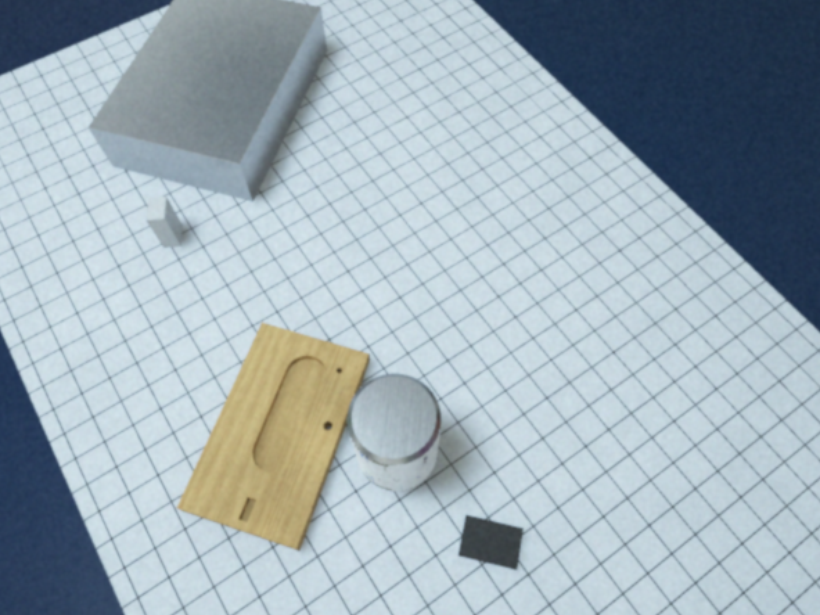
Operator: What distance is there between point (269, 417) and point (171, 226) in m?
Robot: 0.229 meters.
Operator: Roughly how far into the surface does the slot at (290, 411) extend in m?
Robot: 0.009 meters.
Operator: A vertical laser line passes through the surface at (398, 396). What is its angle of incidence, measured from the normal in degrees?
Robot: 0°.
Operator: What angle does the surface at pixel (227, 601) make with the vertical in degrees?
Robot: 90°.
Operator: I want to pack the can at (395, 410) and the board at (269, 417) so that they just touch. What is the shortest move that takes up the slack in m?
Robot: 0.017 meters.
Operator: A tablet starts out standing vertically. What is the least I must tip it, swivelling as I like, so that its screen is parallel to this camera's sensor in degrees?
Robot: 64°.
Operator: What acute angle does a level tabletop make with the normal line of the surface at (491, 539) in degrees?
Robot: 90°.
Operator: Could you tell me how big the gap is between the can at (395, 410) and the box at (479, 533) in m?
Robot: 0.047 meters.
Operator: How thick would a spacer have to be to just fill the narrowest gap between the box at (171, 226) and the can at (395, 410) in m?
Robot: 0.287 meters.
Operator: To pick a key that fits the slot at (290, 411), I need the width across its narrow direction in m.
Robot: 0.040 meters.
